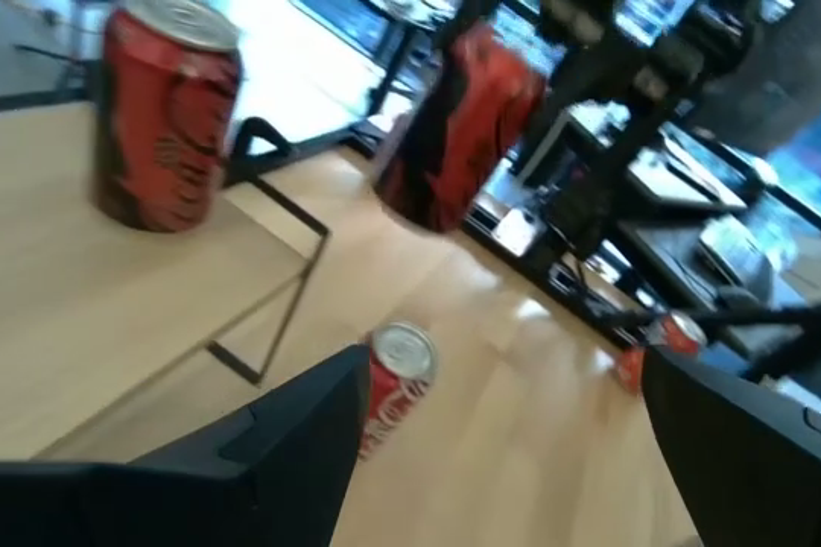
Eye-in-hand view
The red canned beverage at (402, 347) is positioned to the gripper's left.
Counting only the direction the gripper points, the red canned beverage at (402, 347) is ahead of the jaw tips by 23.0 cm.
Looking down the gripper's axis, the fingertips are behind the red aluminium cola can at (479, 104) by 20.1 cm.
